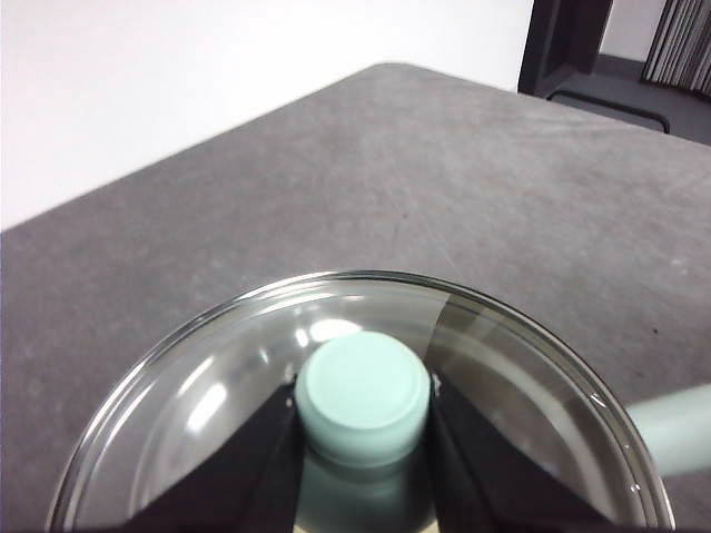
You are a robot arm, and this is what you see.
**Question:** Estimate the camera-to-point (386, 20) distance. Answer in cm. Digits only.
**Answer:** 82.6

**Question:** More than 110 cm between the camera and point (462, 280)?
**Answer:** nope

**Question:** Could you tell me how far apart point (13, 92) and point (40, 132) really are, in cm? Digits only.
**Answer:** 4.4

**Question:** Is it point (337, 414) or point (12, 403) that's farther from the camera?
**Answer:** point (12, 403)

